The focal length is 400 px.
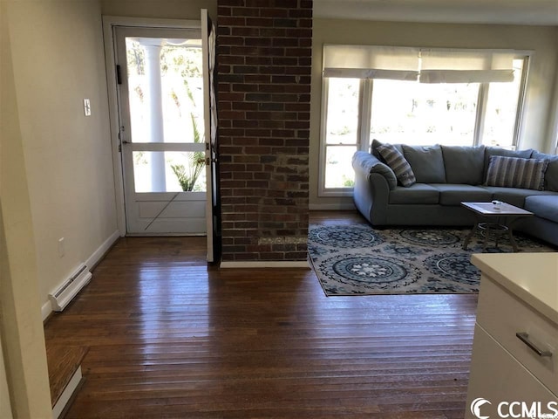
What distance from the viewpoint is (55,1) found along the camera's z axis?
2627mm

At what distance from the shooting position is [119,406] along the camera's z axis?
173 cm

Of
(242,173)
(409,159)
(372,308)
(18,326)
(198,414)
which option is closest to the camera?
(18,326)

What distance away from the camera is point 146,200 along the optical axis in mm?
4051

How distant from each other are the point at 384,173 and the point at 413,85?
159cm

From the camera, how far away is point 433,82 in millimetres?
4977

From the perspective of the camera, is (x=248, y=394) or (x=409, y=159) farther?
(x=409, y=159)

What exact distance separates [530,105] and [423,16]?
6.54 ft

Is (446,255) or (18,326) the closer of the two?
(18,326)

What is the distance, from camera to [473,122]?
5.25m

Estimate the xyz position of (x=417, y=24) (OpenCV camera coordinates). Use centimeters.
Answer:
(167, -224, 486)

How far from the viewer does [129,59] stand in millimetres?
3754

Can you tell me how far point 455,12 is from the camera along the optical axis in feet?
14.1

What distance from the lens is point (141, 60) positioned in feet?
12.4

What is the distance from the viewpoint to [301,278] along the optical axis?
10.2 feet

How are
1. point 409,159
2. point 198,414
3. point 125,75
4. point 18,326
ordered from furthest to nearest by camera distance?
point 409,159 → point 125,75 → point 198,414 → point 18,326

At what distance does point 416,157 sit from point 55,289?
3929 millimetres

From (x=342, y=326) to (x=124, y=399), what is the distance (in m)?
1.25

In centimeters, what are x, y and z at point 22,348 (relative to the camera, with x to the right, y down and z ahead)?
(-61, 33, 96)

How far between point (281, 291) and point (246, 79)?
159 cm

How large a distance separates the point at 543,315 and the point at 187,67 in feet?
11.9

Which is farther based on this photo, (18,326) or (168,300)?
(168,300)

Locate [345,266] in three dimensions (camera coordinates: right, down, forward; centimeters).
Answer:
(56, 48, 335)
